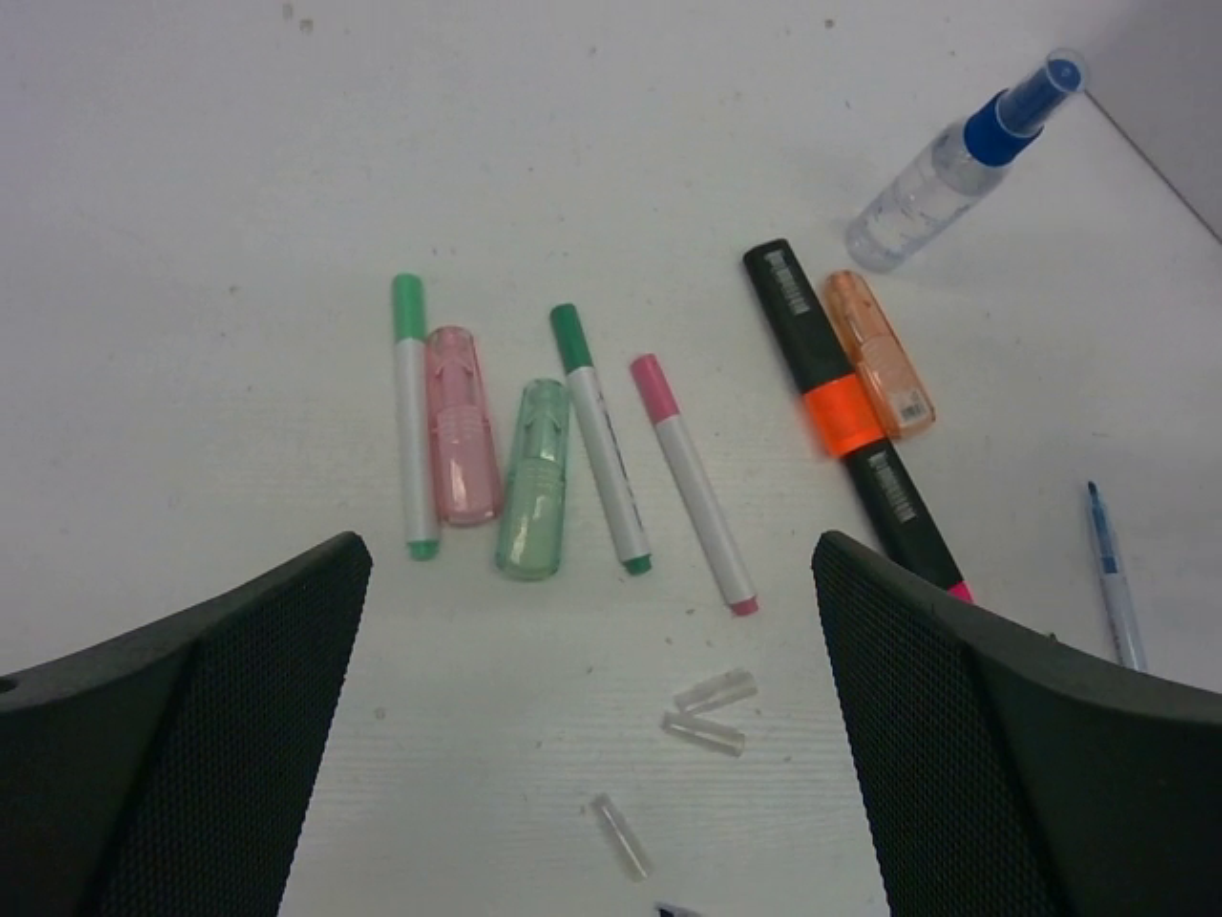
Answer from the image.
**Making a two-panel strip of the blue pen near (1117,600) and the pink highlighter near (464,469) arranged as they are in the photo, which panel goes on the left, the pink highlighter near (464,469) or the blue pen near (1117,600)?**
the pink highlighter

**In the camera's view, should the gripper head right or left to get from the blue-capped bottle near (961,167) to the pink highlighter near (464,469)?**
left

